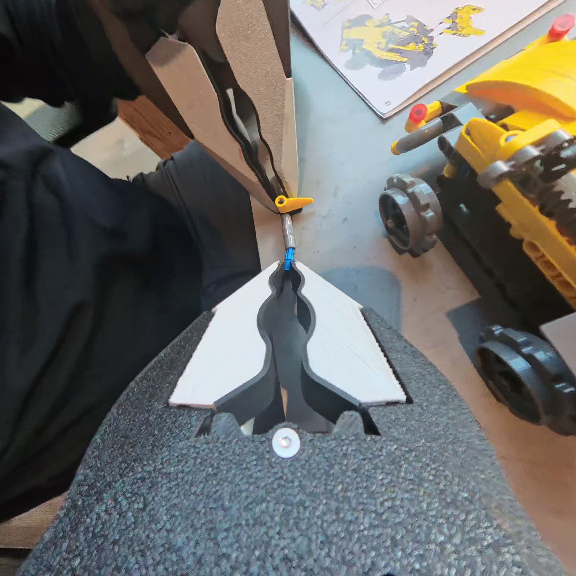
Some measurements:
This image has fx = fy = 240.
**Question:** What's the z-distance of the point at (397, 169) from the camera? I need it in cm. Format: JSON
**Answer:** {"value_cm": 14.7}

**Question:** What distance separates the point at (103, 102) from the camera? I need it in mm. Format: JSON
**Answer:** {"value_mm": 302}

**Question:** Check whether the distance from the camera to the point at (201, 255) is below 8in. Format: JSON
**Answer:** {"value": false}

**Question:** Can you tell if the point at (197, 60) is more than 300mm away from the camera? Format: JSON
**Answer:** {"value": false}

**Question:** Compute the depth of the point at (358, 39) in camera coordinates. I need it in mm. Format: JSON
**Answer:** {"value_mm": 175}

